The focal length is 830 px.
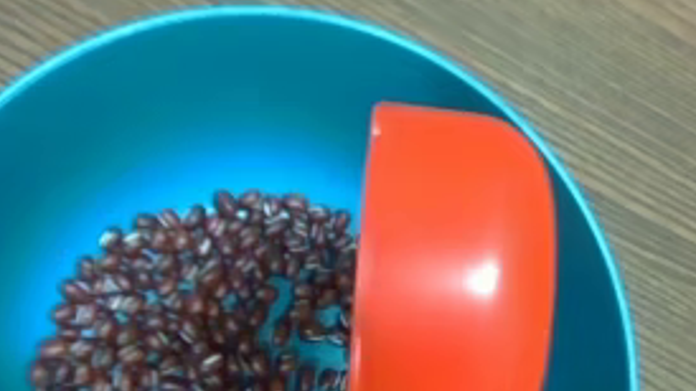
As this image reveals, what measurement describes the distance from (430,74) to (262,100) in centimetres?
4.7

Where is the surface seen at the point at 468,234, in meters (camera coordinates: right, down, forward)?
(0.015, 0.005, 0.100)

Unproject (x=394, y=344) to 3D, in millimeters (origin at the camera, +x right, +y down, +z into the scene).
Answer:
(6, 18, 98)

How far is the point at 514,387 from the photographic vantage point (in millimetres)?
102

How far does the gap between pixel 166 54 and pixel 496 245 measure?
0.397 feet

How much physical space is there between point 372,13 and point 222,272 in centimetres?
13.7

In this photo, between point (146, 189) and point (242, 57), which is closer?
point (242, 57)

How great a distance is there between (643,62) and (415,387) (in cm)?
28.0

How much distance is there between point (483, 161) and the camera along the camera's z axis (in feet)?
0.347

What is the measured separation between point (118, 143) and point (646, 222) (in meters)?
0.206

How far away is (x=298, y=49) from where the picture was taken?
20.6cm

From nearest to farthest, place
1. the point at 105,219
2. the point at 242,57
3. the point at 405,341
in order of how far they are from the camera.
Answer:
1. the point at 405,341
2. the point at 242,57
3. the point at 105,219

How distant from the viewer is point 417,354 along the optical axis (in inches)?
3.86

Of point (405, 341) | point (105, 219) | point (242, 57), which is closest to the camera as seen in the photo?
point (405, 341)

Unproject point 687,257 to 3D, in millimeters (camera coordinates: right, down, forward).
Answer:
(134, 25, 320)

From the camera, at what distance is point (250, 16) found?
7.68 inches

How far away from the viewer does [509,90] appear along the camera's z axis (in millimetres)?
326

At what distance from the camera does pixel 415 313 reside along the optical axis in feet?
0.320

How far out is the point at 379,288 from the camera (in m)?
0.097

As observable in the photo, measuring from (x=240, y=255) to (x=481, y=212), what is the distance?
14.1 cm

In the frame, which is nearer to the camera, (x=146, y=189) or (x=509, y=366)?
(x=509, y=366)

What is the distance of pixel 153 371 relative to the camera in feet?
0.719

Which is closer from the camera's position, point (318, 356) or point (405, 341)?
point (405, 341)
